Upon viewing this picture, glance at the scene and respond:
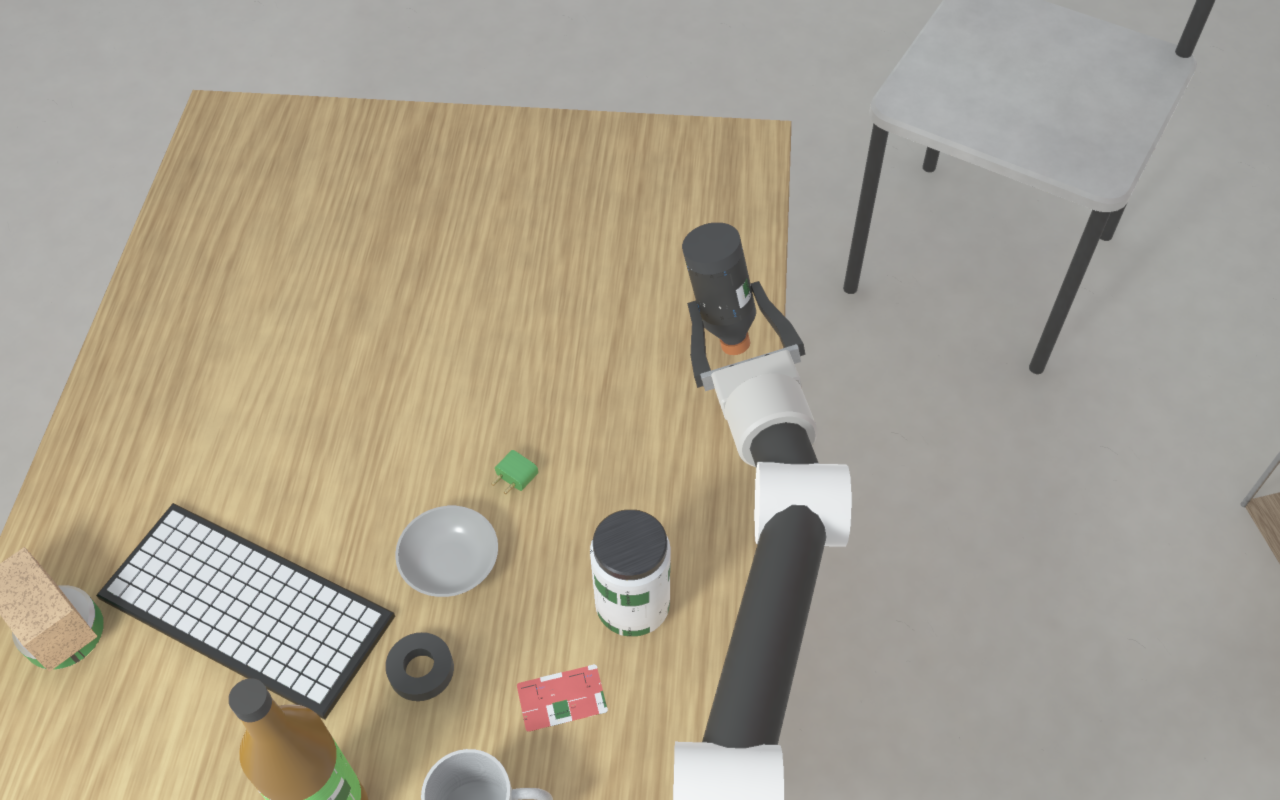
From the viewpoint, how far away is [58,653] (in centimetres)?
128.1

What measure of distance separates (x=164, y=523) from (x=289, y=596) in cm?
18.2

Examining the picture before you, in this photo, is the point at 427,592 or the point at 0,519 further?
the point at 0,519

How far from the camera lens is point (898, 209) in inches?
100.85

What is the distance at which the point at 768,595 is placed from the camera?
95.5cm

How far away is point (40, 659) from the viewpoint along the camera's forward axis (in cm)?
126.7

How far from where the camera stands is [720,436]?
4.866 ft

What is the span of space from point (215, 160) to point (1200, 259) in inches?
72.59

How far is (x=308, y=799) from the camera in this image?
109.9 centimetres

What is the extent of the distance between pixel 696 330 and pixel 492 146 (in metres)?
0.687

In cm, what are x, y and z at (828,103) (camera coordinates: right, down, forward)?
(41.2, -64.8, 274.3)

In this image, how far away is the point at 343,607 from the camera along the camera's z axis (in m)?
1.346

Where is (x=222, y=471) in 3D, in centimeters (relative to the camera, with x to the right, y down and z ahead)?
(-48.7, 8.3, 146.6)

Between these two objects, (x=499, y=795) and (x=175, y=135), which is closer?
(x=499, y=795)

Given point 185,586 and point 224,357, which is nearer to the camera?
point 185,586

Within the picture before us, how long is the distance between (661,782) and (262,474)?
0.587 meters

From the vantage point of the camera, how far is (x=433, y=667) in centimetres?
130.3
